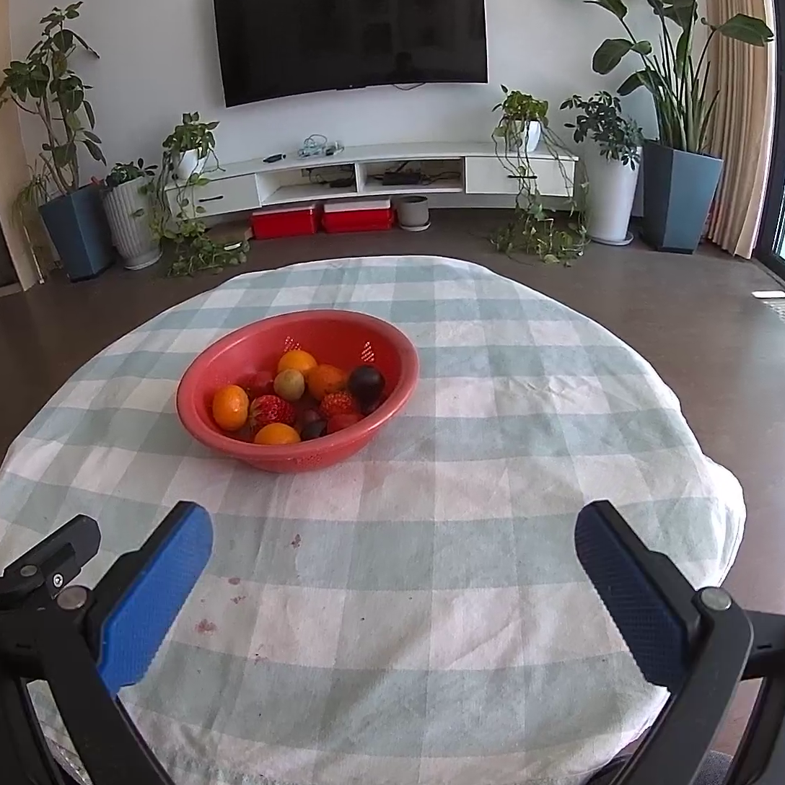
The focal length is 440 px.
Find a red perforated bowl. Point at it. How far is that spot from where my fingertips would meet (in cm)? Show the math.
Where the fingertips would meet: at (395, 500), depth ~ 12.9 cm
Red perforated bowl: at (340, 338), depth ~ 41.6 cm
Ahead = object depth - fingertip depth = 41.6 - 12.9 = 28.7 cm
Right of the fingertips ~ -5.0 cm
Down from the fingertips ~ -7.5 cm
Straight-line distance = sqrt(ahead**2 + right**2 + down**2) = sqrt(28.7**2 + (-5.0)**2 + (-7.5)**2) = 30.1 cm
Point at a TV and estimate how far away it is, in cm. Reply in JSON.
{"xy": [376, 15], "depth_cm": 160.0}
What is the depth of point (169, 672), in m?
0.200
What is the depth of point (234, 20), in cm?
158.8
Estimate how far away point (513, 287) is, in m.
0.565
